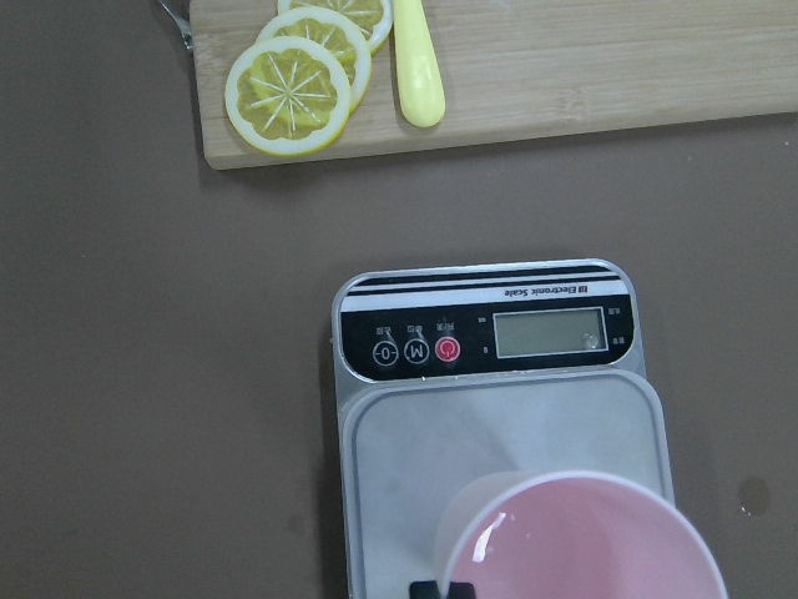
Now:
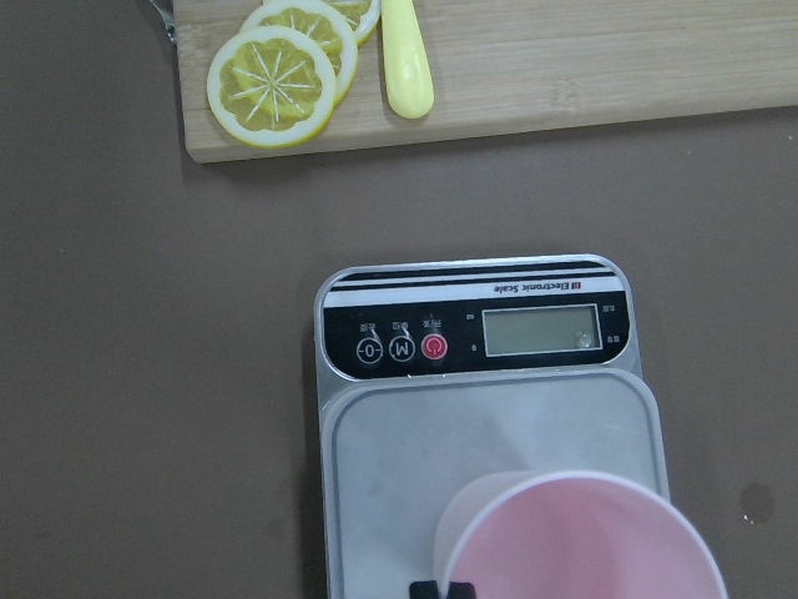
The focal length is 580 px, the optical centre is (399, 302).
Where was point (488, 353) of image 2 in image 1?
[499, 355]
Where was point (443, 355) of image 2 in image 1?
[456, 357]
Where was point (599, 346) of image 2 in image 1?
[605, 347]
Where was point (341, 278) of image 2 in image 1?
[357, 283]
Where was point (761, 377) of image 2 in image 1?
[757, 375]
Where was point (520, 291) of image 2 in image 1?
[529, 295]
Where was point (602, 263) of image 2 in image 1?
[608, 268]
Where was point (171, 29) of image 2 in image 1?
[188, 38]
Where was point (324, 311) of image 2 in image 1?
[342, 315]
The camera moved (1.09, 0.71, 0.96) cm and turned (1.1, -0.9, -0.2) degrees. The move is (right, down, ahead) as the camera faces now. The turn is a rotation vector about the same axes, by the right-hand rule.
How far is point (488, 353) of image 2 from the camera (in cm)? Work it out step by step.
In image 1: (499, 355)
Lens distortion: small
Without the rotation = (499, 355) rotated by (-1.1, 0.9, 0.2) degrees = (508, 367)
Disparity in x = 508 - 488 = 20 px
Pixels from centre = 508 - 399 = 109 px
Depth = (focal length · move right - pixels from centre · move ahead) / disparity = (580 · 1.09 - 109 · 0.96) / 20 = (632.2 - 104.64) / 20 = 527.56 / 20 = 26.4 cm
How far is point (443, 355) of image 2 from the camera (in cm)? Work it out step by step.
In image 1: (456, 357)
Lens distortion: small
Without the rotation = (456, 357) rotated by (-1.1, 0.9, 0.2) degrees = (465, 369)
Disparity in x = 465 - 443 = 22 px
Pixels from centre = 465 - 399 = 66 px
Depth = (focal length · move right - pixels from centre · move ahead) / disparity = (580 · 1.09 - 66 · 0.96) / 22 = (632.2 - 63.36) / 22 = 568.84 / 22 = 25.9 cm
